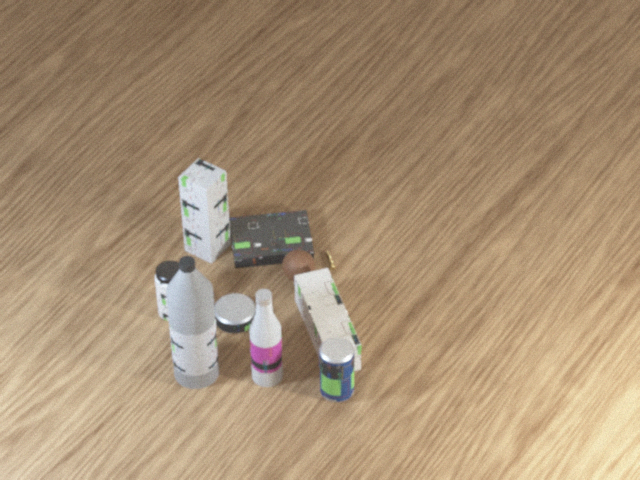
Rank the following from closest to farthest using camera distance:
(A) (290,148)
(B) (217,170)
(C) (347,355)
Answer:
(C) (347,355), (B) (217,170), (A) (290,148)

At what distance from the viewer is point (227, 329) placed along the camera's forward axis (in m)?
3.843

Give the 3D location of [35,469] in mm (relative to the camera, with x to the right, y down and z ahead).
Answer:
(-533, 430, 3617)

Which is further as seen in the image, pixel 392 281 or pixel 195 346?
pixel 392 281

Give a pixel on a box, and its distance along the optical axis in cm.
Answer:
[269, 237], 400.4 cm

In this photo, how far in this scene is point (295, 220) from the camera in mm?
4039

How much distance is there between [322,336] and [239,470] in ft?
1.048

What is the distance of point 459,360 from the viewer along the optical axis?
3.796m

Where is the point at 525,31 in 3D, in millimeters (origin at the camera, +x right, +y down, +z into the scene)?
(481, -488, 4516)

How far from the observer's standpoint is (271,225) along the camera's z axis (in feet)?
13.218

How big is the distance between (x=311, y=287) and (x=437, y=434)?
40.4cm

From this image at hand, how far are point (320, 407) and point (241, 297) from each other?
12.04 inches

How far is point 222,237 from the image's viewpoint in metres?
3.985

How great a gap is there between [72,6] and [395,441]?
4.992 ft

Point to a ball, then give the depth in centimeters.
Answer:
(297, 264), 390.4 centimeters

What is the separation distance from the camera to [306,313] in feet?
12.556

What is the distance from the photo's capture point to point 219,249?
3995 millimetres

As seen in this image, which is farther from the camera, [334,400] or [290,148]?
[290,148]

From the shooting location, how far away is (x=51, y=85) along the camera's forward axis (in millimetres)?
4398
